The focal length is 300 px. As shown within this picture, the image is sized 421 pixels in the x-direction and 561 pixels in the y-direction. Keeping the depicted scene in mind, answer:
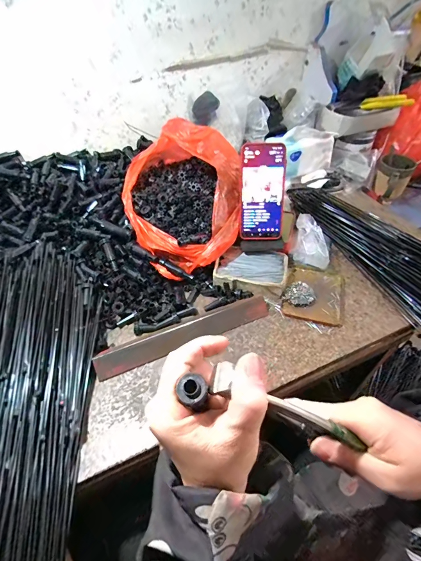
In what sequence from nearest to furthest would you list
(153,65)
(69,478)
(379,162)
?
1. (69,478)
2. (153,65)
3. (379,162)

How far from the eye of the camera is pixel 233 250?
57.0cm

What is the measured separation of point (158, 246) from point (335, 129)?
584 mm

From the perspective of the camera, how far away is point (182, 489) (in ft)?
0.602

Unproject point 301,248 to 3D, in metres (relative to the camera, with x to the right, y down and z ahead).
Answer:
(0.174, -0.062, 0.577)

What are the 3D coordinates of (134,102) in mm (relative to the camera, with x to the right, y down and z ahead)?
(-181, -424, 718)

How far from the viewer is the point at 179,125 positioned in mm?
589

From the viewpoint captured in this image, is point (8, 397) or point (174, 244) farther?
point (174, 244)

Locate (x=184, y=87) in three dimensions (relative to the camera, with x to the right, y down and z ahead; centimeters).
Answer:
(-6.4, -47.6, 74.1)

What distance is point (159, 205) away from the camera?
56.2 cm

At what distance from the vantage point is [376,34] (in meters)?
0.796

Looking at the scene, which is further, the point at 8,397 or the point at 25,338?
the point at 25,338

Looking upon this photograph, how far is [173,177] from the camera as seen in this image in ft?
2.025

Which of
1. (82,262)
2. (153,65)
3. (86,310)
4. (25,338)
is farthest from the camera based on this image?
(153,65)

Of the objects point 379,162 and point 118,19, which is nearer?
point 118,19

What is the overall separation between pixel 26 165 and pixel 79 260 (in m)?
0.320

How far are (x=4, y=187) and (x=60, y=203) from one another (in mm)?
132

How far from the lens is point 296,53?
0.803 metres

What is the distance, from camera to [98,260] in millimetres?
552

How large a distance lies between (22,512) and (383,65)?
1180mm

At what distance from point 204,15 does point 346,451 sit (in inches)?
32.70

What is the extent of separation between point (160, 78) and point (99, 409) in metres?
0.716

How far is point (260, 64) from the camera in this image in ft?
2.559
